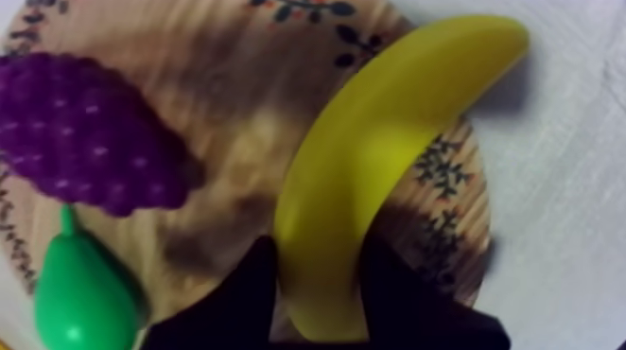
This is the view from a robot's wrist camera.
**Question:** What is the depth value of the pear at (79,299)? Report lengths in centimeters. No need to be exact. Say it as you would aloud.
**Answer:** Sixteen centimetres.

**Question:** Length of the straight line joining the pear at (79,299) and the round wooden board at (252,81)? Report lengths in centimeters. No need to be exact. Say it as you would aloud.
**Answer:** Fourteen centimetres.

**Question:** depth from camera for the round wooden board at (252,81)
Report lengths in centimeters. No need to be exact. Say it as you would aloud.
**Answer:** Sixteen centimetres.

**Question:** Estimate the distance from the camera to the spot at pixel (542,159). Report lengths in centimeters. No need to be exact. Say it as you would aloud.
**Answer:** Fifteen centimetres.

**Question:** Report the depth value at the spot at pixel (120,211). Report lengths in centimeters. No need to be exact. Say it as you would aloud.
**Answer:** Fourteen centimetres.

